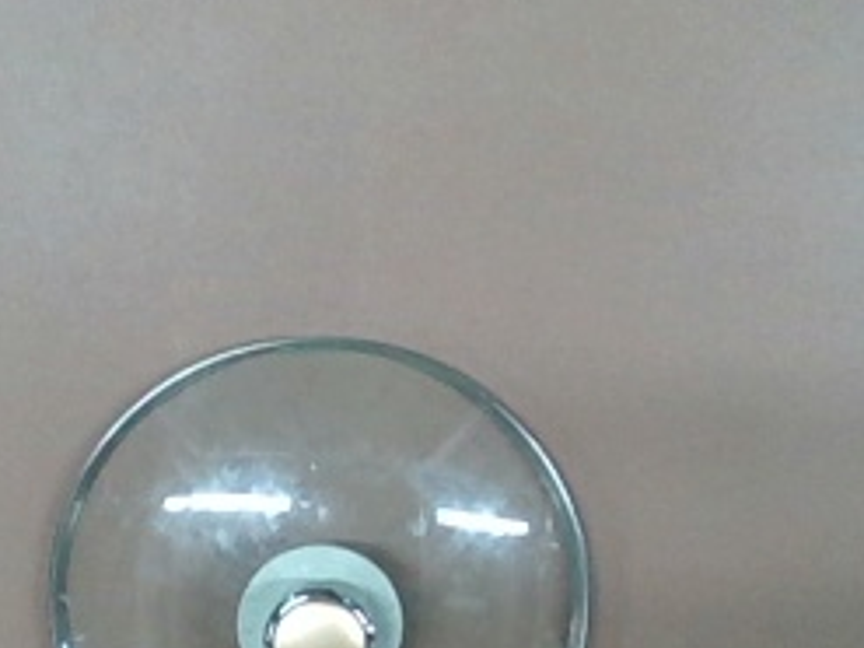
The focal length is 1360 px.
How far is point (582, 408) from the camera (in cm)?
59.4
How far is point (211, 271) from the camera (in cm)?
58.5
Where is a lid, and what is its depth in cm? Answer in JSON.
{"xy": [320, 565], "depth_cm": 57.6}
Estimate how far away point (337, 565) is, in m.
0.58
